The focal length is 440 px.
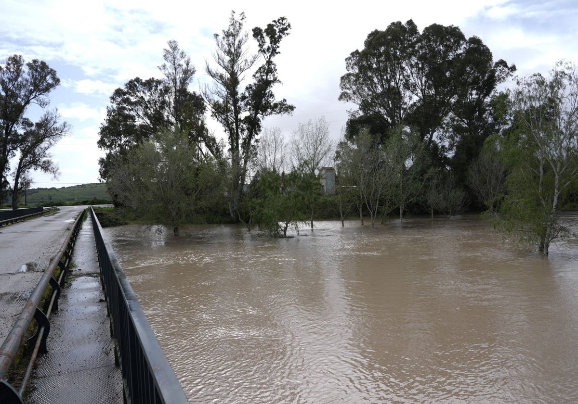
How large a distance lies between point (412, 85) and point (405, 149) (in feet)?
36.4

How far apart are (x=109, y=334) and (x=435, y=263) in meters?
11.8

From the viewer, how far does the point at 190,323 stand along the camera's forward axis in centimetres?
821

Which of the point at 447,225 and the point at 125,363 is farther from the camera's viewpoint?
the point at 447,225

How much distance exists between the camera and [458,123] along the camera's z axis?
1662 inches

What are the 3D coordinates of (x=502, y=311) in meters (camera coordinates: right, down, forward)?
(4.29, 2.21, 8.78)

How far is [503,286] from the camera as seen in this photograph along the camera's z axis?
11.1 metres

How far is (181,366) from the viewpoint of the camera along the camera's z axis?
245 inches

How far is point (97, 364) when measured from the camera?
4.30 meters

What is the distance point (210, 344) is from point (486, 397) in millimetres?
4057

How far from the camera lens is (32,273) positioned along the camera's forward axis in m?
8.70

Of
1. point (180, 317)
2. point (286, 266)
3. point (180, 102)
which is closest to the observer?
point (180, 317)

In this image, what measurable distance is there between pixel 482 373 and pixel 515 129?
43.9 feet

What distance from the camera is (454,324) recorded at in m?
7.93

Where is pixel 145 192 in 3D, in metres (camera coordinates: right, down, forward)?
(-7.23, -0.47, 21.92)

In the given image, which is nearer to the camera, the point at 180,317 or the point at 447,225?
the point at 180,317

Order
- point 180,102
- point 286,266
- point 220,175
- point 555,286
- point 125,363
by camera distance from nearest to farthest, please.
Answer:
1. point 125,363
2. point 555,286
3. point 286,266
4. point 220,175
5. point 180,102

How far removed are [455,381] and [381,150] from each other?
28.8 meters

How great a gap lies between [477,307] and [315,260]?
710 cm

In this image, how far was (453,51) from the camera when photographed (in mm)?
41406

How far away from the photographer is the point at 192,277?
12812 mm

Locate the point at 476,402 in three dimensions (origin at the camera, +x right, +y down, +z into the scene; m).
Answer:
(2.22, 2.38, 5.17)
